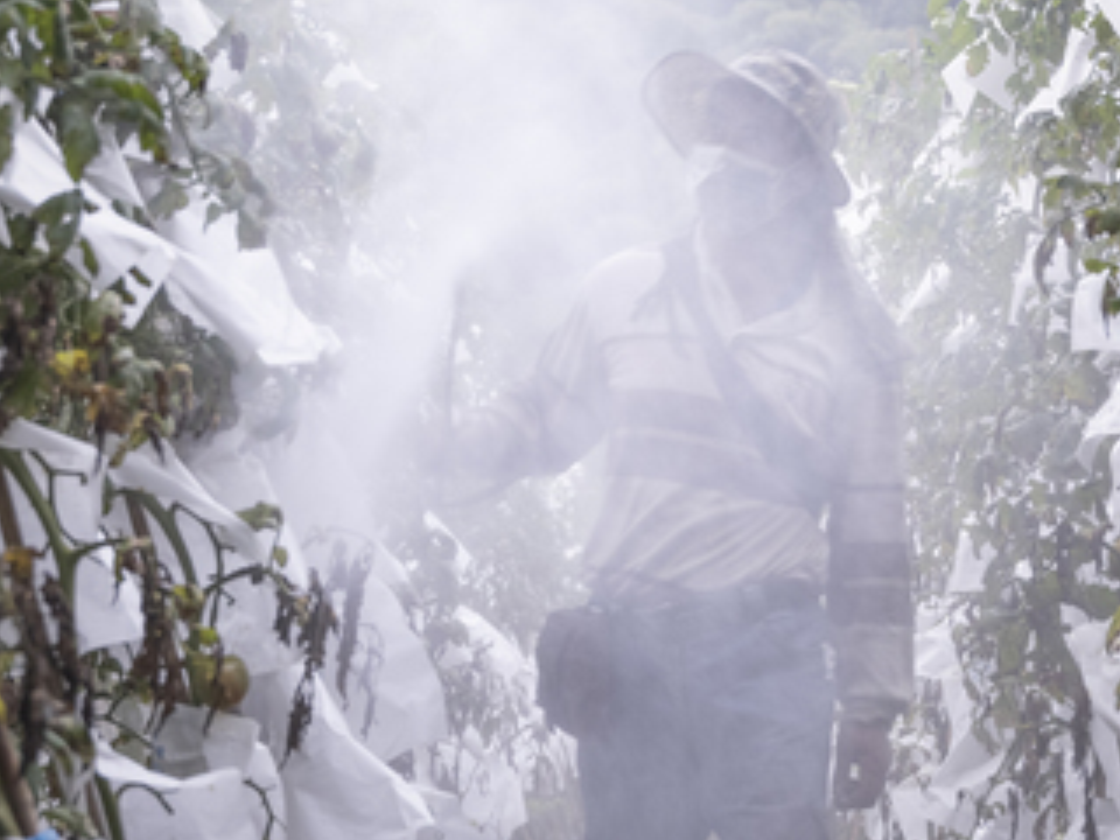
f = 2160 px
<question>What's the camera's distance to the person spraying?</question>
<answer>3.0 meters</answer>
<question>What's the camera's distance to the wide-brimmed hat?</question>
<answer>3.3 meters</answer>
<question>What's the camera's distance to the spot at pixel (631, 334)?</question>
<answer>3.3 meters</answer>
